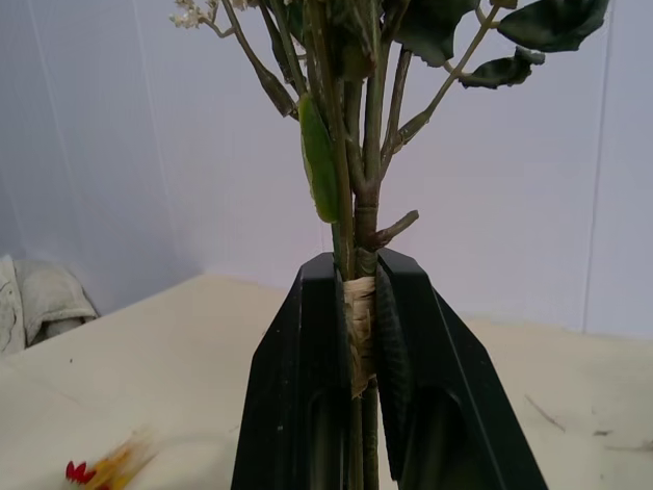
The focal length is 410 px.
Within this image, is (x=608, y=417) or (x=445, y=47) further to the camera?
(x=608, y=417)

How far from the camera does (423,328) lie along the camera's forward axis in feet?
0.22

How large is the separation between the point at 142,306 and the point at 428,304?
0.75 meters

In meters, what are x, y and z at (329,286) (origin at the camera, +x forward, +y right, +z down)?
(0.076, 0.000, 0.008)

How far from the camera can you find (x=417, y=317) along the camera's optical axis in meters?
0.07

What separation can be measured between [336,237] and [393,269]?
0.01 meters

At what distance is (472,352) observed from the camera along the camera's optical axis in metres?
0.07

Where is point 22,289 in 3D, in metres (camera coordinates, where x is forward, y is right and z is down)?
(1.101, -0.835, 0.123)

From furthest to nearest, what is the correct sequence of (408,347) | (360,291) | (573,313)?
(573,313)
(360,291)
(408,347)

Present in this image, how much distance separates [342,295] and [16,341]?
4.484 feet

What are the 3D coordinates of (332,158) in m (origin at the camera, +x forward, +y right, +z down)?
(0.081, 0.001, -0.017)

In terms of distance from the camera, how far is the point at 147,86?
2.603ft

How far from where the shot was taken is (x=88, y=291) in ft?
3.69

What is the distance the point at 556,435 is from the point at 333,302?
39.9 cm

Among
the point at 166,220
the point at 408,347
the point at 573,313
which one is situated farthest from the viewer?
the point at 166,220

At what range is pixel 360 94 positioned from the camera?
7.9 centimetres

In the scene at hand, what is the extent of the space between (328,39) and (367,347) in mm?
60

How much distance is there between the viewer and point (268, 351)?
6.8 cm

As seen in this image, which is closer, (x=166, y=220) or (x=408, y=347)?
(x=408, y=347)

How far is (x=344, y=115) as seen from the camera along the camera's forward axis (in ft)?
0.26

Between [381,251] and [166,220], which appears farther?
[166,220]

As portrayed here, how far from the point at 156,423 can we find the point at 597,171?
55.8 cm

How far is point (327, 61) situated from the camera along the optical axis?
75 millimetres
